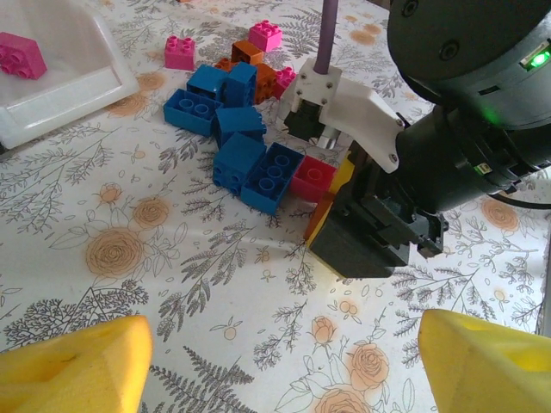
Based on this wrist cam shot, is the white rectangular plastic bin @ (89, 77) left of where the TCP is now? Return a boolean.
True
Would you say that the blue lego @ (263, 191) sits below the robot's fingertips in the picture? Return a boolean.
False.
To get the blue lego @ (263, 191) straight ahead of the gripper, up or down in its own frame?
In gripper coordinates, pointing straight at the blue lego @ (263, 191) requires the gripper to move down.
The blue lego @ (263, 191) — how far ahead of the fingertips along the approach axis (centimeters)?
Roughly 18.5 cm ahead of the tips.
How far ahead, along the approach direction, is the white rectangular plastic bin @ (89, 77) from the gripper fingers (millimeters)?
It's 235 mm.
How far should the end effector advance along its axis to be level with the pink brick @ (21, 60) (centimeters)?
26.9 cm ahead.
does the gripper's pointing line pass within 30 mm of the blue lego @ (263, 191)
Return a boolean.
False
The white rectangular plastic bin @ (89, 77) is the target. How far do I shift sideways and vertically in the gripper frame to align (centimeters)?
Move the gripper 16.5 cm left and 4.8 cm up.
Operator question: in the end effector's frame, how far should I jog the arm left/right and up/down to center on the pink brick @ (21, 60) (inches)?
The sideways and vertical offset from the gripper's axis to the pink brick @ (21, 60) is 9.6 in left and 2.3 in up.
